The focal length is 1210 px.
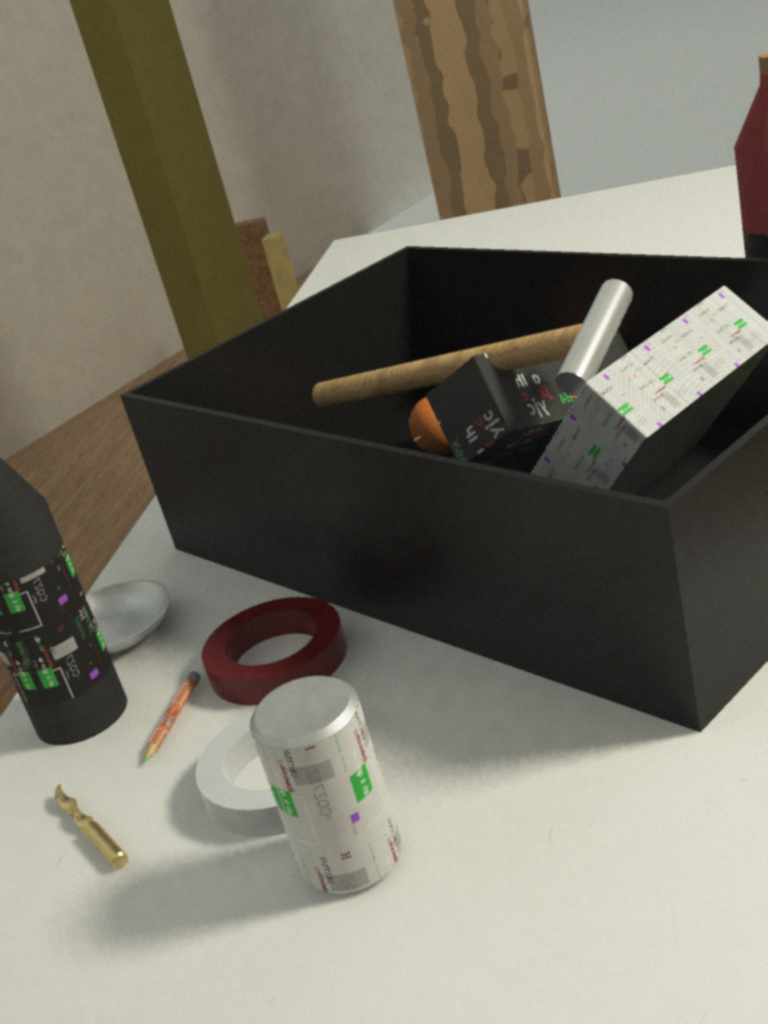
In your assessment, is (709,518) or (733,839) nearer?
(733,839)

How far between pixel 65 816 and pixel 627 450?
496 mm

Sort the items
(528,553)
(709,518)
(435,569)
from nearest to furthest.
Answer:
(709,518) → (528,553) → (435,569)

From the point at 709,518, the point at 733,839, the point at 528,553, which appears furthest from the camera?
the point at 528,553

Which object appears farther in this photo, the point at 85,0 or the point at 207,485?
the point at 85,0

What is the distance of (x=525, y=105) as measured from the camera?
10.562ft

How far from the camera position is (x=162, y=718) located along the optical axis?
0.95 m

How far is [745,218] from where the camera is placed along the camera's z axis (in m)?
1.17

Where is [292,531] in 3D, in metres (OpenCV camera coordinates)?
(-0.078, 0.017, 1.034)

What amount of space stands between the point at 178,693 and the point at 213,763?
0.420 feet

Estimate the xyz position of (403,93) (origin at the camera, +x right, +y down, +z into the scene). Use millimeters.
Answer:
(95, -2038, 5900)

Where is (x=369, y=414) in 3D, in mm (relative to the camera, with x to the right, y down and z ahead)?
(-16, -109, 1356)

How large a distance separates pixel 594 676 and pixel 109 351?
12.948 feet

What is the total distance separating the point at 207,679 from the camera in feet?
3.24

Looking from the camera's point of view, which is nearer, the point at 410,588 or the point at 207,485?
the point at 410,588

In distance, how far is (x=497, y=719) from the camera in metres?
0.85

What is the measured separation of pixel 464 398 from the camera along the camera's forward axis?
3.430ft

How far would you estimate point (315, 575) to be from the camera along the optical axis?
1.04 metres

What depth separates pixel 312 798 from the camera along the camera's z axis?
70.0cm

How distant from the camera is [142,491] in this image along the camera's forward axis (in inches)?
144.65

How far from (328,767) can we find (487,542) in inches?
9.00

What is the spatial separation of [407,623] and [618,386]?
0.25 metres

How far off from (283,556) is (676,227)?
964 mm
